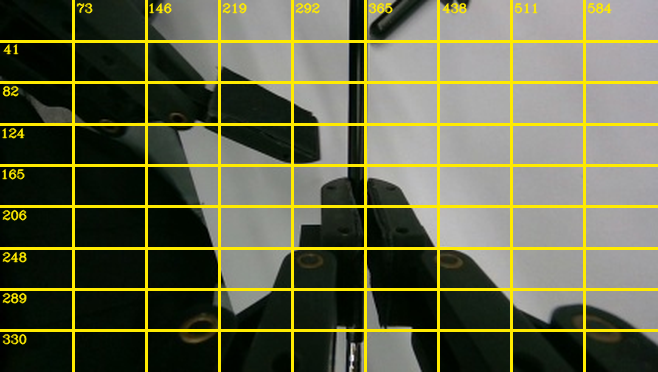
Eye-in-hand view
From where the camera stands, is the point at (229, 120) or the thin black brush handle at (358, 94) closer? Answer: the thin black brush handle at (358, 94)
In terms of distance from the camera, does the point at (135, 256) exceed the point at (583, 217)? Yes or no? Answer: yes
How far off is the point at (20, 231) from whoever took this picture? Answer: roughly 0.215 m
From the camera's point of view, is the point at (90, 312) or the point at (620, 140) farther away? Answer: the point at (90, 312)
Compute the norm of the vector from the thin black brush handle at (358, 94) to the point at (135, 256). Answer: roughly 0.235 m
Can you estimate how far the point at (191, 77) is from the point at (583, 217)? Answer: roughly 0.184 m
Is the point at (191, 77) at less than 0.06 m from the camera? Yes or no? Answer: no
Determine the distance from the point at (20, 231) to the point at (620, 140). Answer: roughly 0.347 m
